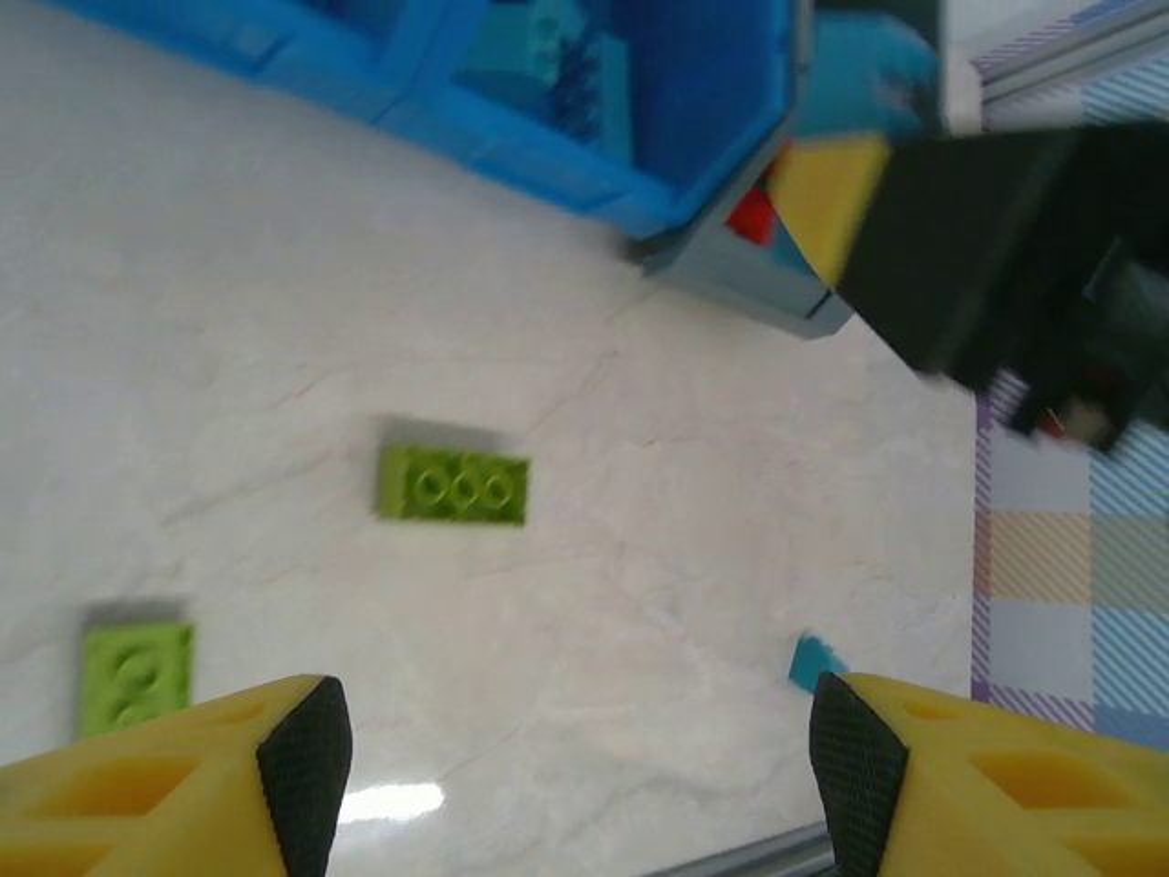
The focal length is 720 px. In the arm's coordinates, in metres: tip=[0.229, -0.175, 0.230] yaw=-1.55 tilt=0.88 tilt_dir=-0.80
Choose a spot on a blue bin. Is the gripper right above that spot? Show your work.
Blue bin: pixel (530, 156)
Going straight down, the gripper lands at: (175, 589)
Gap right in the picture: about 0.113 m
Gap up in the picture: about 0.174 m
Picture right, in the arm's axes = (cos(yaw), sin(yaw)) = (cos(-1.55), sin(-1.55)) = (0.021, -1.000)
Picture up, in the arm's axes = (-sin(yaw), cos(yaw)) = (1.000, 0.021)
Move = gap right * picture right + gap up * picture up = 0.113 * (0.021, -1.000) + 0.174 * (1.000, 0.021) = (0.176, -0.109) m
Goal = tip + move = (0.229, -0.175) + (0.176, -0.109) = (0.405, -0.284) m
Length of the move = sqrt(0.176^2 + (-0.109)^2) = 0.207 m
Lined up (within 0.02 m)? 0.207 >= 0.02, so no
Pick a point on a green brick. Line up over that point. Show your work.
Green brick: pixel (453, 486)
Going straight down, the gripper lands at: (175, 589)
Gap right in the picture: about 0.099 m
Gap up in the picture: about 0.037 m
Picture right, in the arm's axes = (cos(yaw), sin(yaw)) = (cos(-1.55), sin(-1.55)) = (0.021, -1.000)
Picture up, in the arm's axes = (-sin(yaw), cos(yaw)) = (1.000, 0.021)
Move = gap right * picture right + gap up * picture up = 0.099 * (0.021, -1.000) + 0.037 * (1.000, 0.021) = (0.039, -0.098) m
Goal = tip + move = (0.229, -0.175) + (0.039, -0.098) = (0.268, -0.273) m
Length of the move = sqrt(0.039^2 + (-0.098)^2) = 0.105 m
Lined up already (within 0.02 m)? 0.105 >= 0.02, so no
